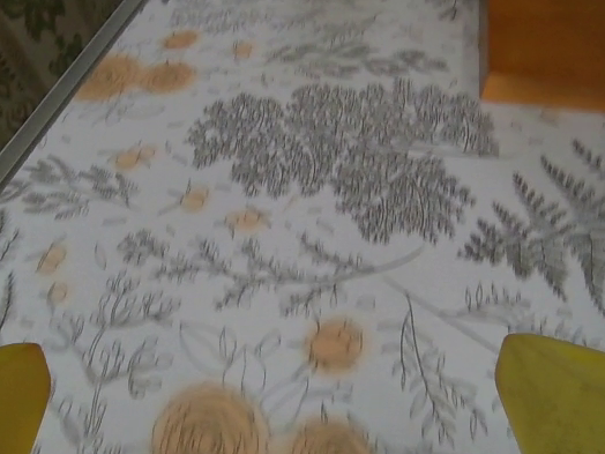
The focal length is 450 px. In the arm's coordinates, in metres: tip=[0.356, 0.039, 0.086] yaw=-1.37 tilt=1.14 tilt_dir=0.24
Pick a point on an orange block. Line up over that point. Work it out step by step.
Orange block: at (557, 31)
Where the gripper would land: (291, 435)
Offset right in the image ≈ 0.150 m
Offset up in the image ≈ 0.183 m
Image right, in the arm's axes = (cos(yaw), sin(yaw)) = (cos(-1.37), sin(-1.37)) = (0.199, -0.980)
Image up, in the arm's axes = (-sin(yaw), cos(yaw)) = (0.980, 0.199)
Move = offset right · image right + offset up · image up = 0.150 · (0.199, -0.980) + 0.183 · (0.980, 0.199) = (0.209, -0.111) m
Target = tip + move = (0.356, 0.039) + (0.209, -0.111) = (0.565, -0.072) m
Distance to move = √(0.209² + (-0.111)²) = 0.237 m
Lined up to begin with (within 0.02 m)? 0.237 ≥ 0.02, so no
